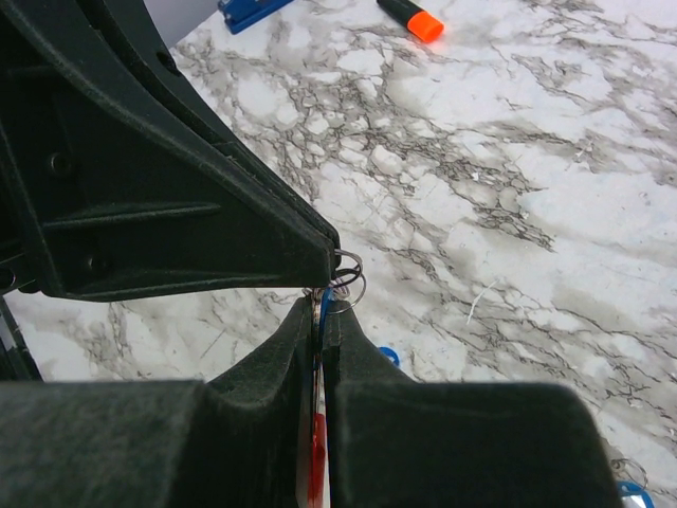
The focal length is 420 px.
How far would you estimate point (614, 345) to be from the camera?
279mm

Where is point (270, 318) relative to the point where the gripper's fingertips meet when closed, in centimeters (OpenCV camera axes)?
(-5.2, 3.4, 20.1)

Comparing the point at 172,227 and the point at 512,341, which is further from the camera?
the point at 512,341

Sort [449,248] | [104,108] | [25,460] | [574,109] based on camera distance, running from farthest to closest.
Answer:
[574,109]
[449,248]
[104,108]
[25,460]

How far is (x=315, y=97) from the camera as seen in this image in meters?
0.455

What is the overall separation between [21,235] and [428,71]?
0.410m

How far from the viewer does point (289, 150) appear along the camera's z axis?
42.9 centimetres

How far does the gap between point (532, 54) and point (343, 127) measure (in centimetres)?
20.1

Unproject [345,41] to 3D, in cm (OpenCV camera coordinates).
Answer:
(0.6, -25.1, 48.6)

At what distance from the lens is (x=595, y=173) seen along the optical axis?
33.7 cm

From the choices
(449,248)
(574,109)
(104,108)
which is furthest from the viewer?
(574,109)

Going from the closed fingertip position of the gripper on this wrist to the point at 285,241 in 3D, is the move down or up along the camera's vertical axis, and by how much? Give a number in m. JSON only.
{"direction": "up", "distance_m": 0.022}

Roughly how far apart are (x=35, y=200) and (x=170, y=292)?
0.043m

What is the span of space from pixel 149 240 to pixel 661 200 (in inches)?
14.14

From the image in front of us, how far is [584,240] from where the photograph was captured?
315 millimetres

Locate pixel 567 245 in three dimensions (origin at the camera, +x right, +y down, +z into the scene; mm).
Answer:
(174, -8, 316)

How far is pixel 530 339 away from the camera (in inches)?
11.55

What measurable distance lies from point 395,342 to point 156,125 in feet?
0.814

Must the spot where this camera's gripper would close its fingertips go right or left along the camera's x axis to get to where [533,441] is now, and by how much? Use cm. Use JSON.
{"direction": "right", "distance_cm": 2.2}

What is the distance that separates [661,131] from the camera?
340 mm

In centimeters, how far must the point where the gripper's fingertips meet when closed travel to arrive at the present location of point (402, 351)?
17.9

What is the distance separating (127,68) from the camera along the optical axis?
117 millimetres

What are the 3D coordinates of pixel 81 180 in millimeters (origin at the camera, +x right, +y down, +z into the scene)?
(-75, -22, 120)

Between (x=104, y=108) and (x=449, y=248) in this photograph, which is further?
(x=449, y=248)

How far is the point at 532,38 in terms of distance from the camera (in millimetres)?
418

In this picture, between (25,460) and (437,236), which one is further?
(437,236)

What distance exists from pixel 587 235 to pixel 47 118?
0.338 m
